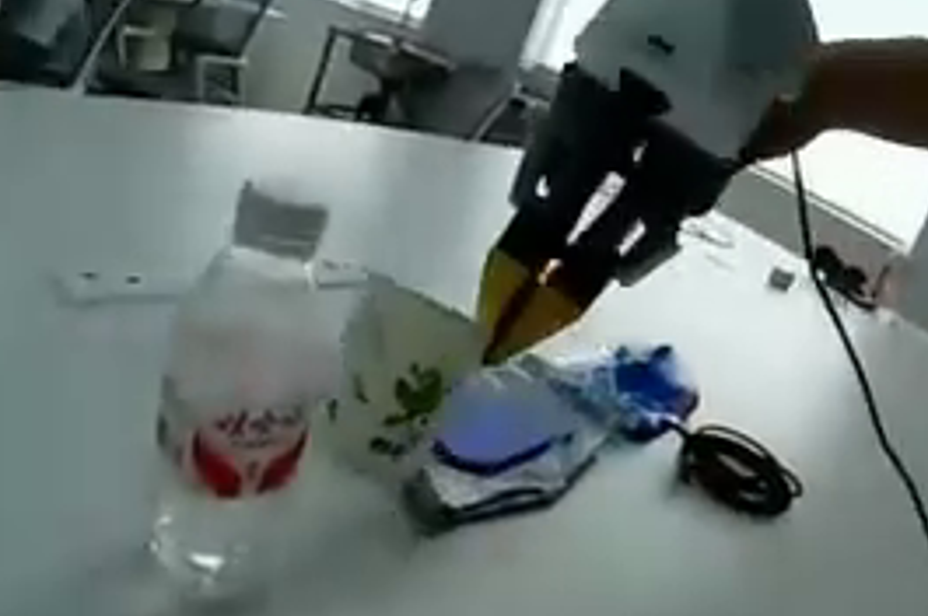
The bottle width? 5.9 centimetres
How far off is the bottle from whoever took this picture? 24.5 centimetres
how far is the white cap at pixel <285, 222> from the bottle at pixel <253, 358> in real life 4.8 centimetres
